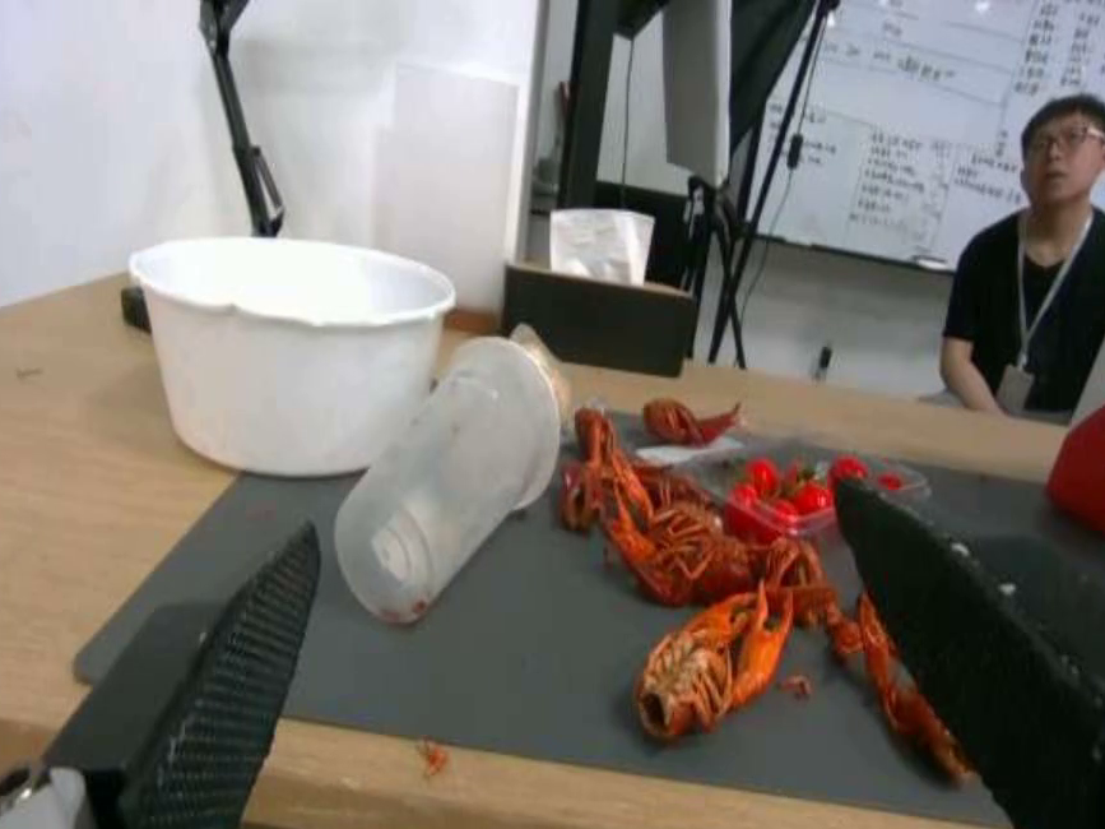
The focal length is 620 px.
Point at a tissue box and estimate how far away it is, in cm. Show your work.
Pixel: (599, 323)
Endpoints: (504, 306), (693, 335)
Size in the image = √((693 − 504)² + (335 − 306)²) = 191 px
Physical size ≈ 23.4 cm
Depth = focal length × physical size ÷ size in the image = 620 × 23.4 ÷ 191 = 76.0 cm
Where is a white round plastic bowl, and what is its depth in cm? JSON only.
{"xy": [293, 346], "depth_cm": 37.6}
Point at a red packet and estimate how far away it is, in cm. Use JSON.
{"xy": [1092, 473], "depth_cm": 54.6}
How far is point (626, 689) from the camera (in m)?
0.30
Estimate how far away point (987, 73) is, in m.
2.38
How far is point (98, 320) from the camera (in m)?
0.63
